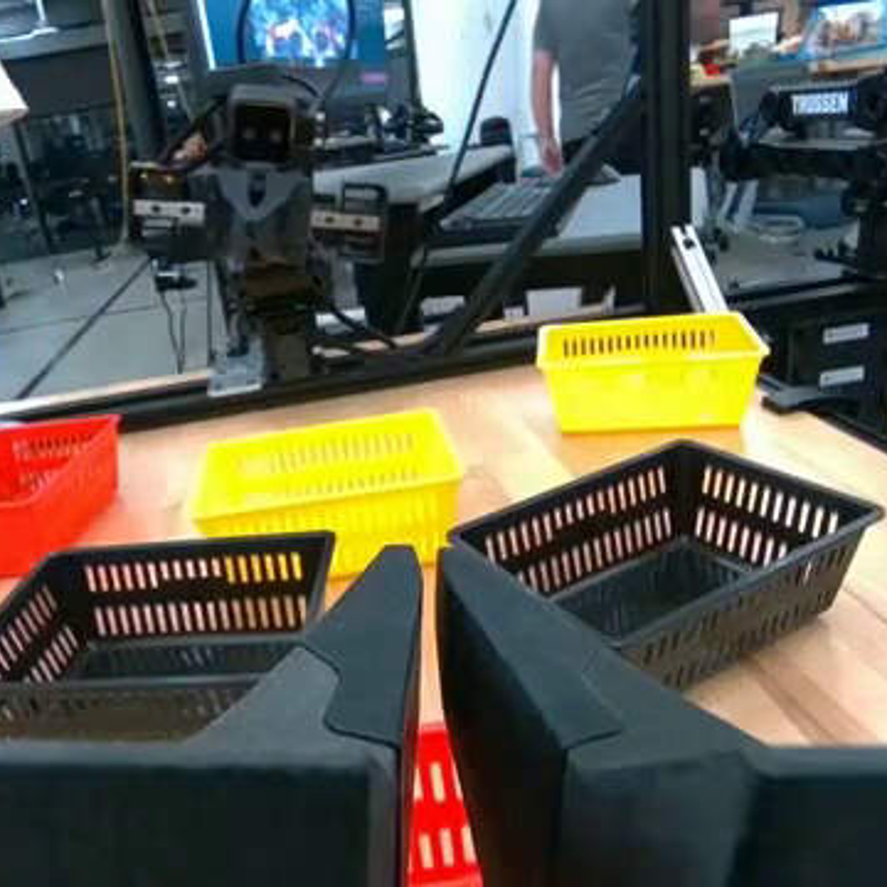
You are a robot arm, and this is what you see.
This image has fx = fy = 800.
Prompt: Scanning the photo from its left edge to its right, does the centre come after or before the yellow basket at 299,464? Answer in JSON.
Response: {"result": "after"}

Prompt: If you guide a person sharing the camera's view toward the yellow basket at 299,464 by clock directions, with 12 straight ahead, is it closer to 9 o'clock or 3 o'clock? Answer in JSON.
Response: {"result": "9 o'clock"}

